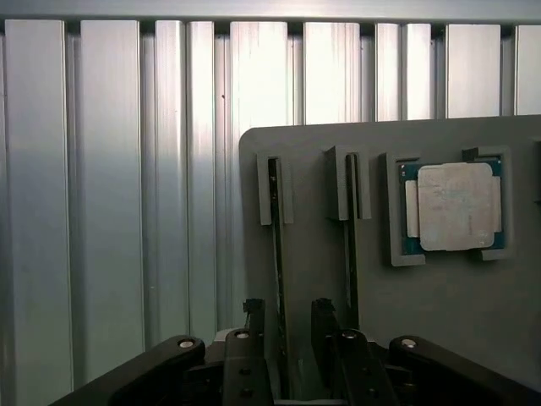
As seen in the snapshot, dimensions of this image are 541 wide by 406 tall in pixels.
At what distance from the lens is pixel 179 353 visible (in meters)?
0.09

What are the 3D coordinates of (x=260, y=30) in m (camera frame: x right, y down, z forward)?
(-0.005, -0.097, 0.182)

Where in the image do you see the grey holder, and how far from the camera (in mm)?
(439,331), 179 mm

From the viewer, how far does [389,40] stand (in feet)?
0.60

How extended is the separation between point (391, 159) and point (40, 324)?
0.20 metres

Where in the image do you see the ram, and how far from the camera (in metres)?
(276, 229), 0.158 metres

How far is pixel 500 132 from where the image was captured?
0.586 feet

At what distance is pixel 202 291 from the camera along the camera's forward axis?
0.18 metres

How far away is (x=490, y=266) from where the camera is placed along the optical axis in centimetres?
17.9

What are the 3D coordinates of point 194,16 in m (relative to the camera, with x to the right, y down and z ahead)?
(-0.041, -0.104, 0.181)

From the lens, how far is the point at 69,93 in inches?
7.06

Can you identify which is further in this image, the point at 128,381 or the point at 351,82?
the point at 351,82

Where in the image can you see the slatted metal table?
(111, 212)

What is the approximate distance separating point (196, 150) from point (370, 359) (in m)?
0.14

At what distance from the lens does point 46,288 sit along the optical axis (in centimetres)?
17.8

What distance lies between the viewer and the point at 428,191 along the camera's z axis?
6.41 inches

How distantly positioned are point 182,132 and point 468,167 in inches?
5.86

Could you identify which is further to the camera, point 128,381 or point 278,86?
point 278,86
